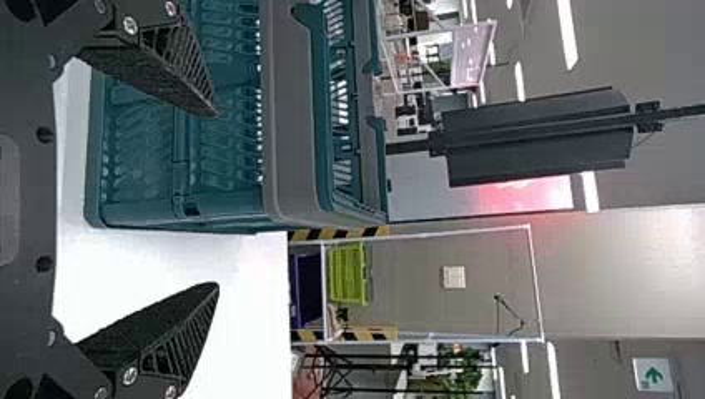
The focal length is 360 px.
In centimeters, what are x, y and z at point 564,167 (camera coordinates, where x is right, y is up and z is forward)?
(86.7, 13.0, 150.7)

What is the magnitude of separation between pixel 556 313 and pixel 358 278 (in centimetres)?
112.5

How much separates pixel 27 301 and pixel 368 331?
214.9cm

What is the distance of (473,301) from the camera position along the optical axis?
2125mm

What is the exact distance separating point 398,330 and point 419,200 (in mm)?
811

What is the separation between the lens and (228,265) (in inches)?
21.28

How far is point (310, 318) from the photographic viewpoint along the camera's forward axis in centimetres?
204.2

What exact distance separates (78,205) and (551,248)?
87.19 inches

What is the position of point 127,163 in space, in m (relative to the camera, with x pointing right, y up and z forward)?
(-0.221, 0.033, 0.344)

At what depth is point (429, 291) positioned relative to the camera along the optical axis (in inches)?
86.34

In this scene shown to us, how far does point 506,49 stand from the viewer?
5.954m

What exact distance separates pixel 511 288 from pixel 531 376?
190.6 centimetres

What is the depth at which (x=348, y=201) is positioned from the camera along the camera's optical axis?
341 mm

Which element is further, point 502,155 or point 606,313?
point 606,313

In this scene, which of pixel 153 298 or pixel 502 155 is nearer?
pixel 153 298

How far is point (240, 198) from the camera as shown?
301 mm

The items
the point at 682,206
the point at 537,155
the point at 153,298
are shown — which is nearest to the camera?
the point at 153,298

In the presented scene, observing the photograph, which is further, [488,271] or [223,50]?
[488,271]

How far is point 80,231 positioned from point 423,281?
205.5 cm

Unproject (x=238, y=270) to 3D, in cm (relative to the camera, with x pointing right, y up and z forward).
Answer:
(-18.6, -11.3, 56.2)

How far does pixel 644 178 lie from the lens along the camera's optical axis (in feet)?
8.857

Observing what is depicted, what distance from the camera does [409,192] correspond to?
7.629 ft

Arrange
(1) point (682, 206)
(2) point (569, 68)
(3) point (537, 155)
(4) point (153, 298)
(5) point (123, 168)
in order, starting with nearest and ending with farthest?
(5) point (123, 168)
(4) point (153, 298)
(3) point (537, 155)
(1) point (682, 206)
(2) point (569, 68)
